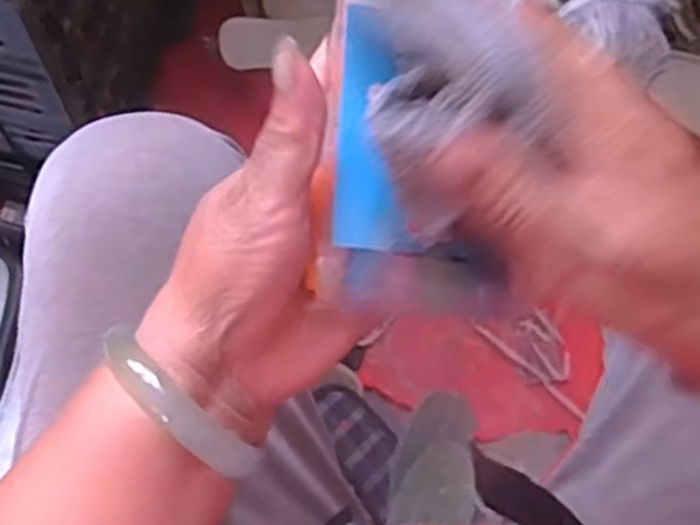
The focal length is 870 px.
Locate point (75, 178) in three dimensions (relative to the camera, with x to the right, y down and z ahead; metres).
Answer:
(-0.128, -0.039, 0.387)

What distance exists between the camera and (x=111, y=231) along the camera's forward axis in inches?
14.91

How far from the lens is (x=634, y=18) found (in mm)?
367

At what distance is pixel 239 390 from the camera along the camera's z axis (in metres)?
0.307

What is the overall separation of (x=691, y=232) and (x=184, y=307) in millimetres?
157

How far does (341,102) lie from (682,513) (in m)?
0.275

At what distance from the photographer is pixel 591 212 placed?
10.49 inches

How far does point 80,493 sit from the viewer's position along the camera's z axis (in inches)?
11.25

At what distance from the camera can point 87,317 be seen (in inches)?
15.14

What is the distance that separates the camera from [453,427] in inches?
33.31

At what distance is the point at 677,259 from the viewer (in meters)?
0.268

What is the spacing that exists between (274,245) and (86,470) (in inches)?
3.94

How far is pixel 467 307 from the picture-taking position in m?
0.334

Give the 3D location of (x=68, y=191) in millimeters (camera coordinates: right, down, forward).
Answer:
(-131, -33, 385)

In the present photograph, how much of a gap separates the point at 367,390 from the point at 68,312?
50.8cm

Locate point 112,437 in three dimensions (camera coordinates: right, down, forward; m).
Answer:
(-0.082, 0.060, 0.292)
